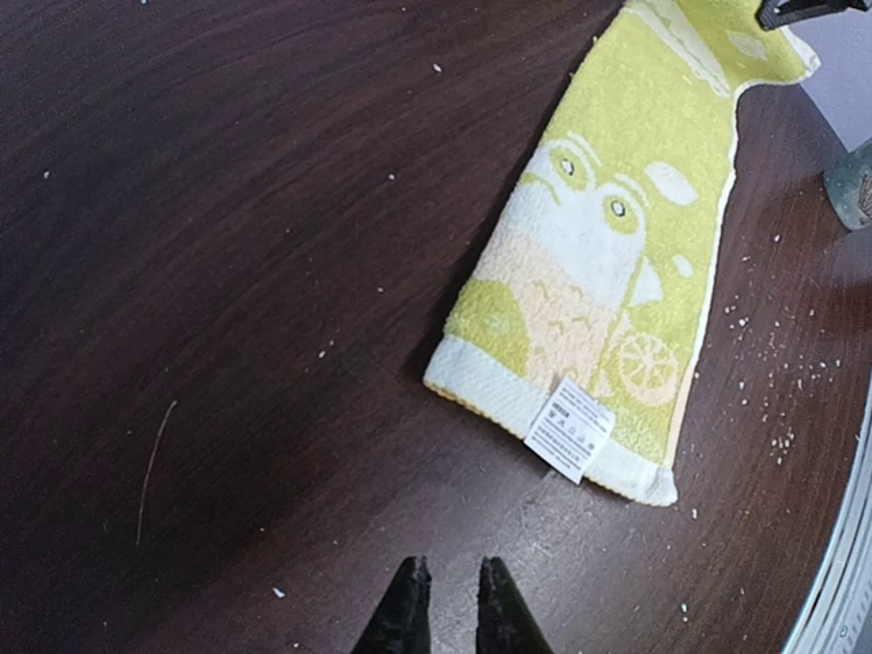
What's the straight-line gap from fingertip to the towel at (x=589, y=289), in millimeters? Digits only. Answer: 148
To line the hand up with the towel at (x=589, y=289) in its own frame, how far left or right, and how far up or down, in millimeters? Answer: right: 62, then up: 25
